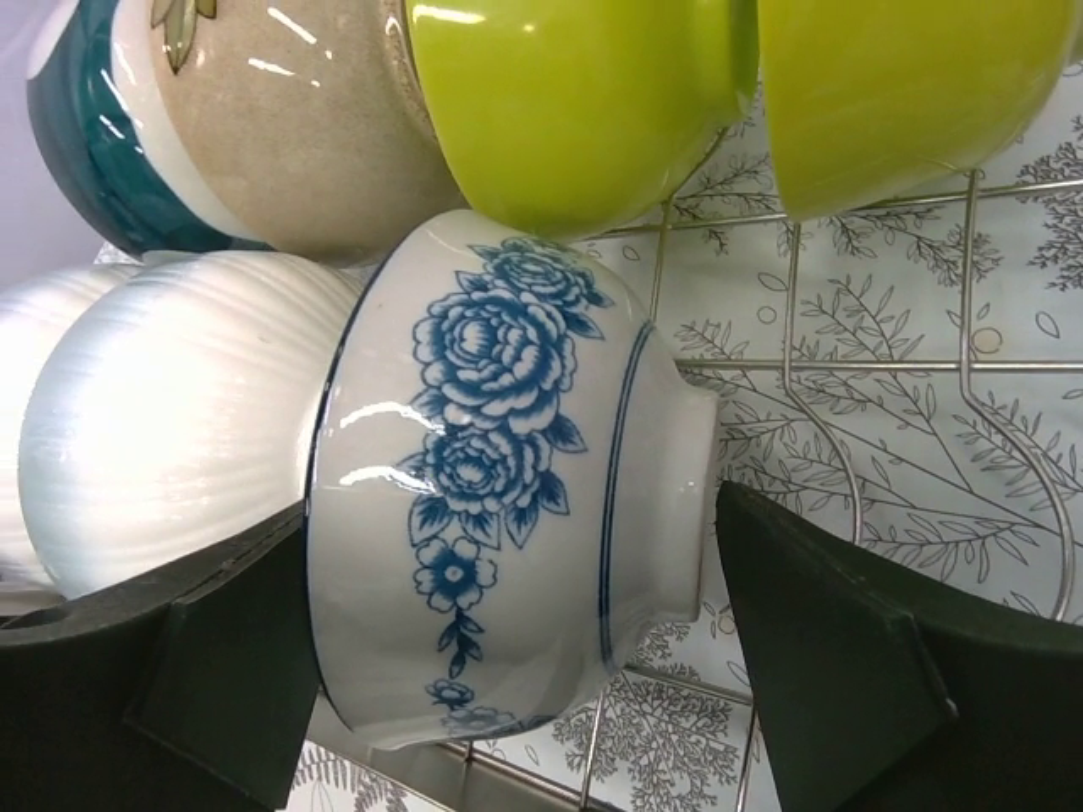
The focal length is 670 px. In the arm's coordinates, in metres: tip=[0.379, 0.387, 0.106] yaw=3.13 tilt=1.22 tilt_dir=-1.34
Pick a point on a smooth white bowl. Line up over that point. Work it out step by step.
Smooth white bowl: at (171, 413)
Going straight down, the gripper lands at: (535, 498)
Offset right in the picture ≈ -0.057 m
Offset up in the picture ≈ 0.015 m
Picture right, in the arm's axes = (cos(yaw), sin(yaw)) = (cos(3.13), sin(3.13)) = (-1.000, 0.012)
Picture up, in the arm's axes = (-sin(yaw), cos(yaw)) = (-0.012, -1.000)
Move = offset right × picture right + offset up × picture up = -0.057 × (-1.000, 0.012) + 0.015 × (-0.012, -1.000) = (0.057, -0.016) m
Target = tip + move = (0.379, 0.387) + (0.057, -0.016) = (0.436, 0.371) m
Length of the move = √(0.057² + (-0.016)²) = 0.059 m
Already lined up (within 0.02 m)? 0.059 ≥ 0.02, so no
